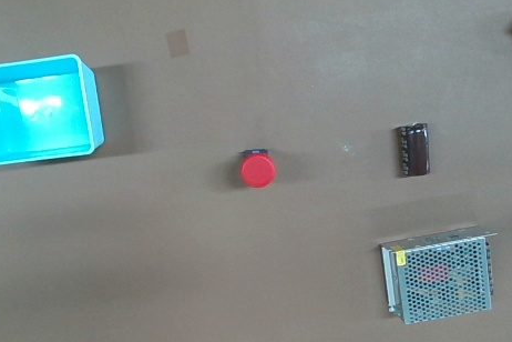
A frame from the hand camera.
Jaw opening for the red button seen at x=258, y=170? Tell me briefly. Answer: To fit around the red button seen at x=258, y=170, the fingers should spread 3.8 cm.
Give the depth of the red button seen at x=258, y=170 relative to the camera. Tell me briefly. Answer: The red button seen at x=258, y=170 is at a depth of 48.3 cm.
